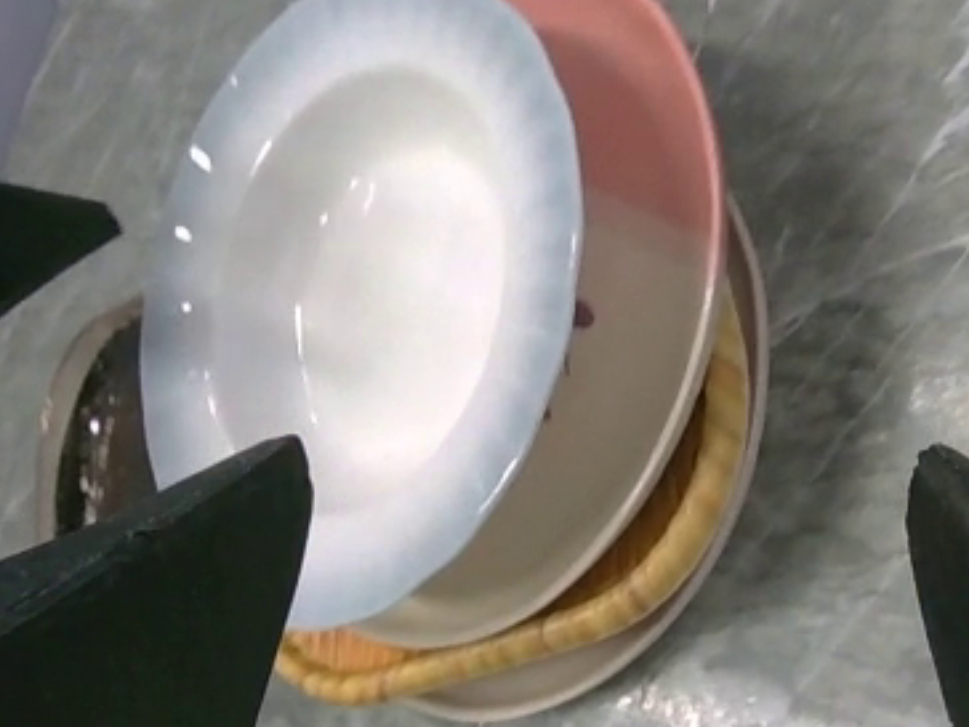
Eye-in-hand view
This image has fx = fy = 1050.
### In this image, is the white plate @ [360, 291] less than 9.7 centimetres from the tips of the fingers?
No.

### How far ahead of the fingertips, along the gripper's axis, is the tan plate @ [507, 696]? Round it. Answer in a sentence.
Along where the gripper points, the separation between its tips and the tan plate @ [507, 696] is 4 centimetres.

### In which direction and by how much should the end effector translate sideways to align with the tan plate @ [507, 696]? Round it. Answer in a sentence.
Lining my fingers up with the tan plate @ [507, 696] takes a sideways move of 3 centimetres left.

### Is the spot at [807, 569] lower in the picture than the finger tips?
Yes.

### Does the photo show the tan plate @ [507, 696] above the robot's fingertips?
No.

